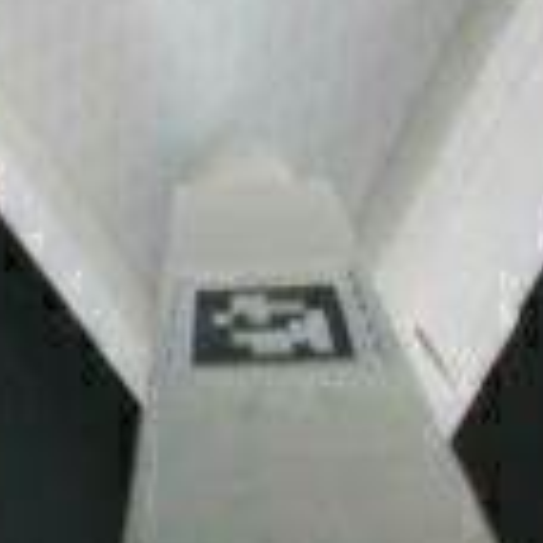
point (145,164) depth (centimeters): 18.0
camera depth of point (11,345) (centimeters): 18.6
3D dist point (421,7) to point (307,121) (centimeters): 3.1
point (421,7) distance from viewpoint (centimeters): 18.2
measured distance point (192,78) to point (11,345) (centimeters): 5.9
measured distance point (145,164) to point (407,335) (centimeters): 6.6
point (2,111) distance from lens (centimeters): 16.4
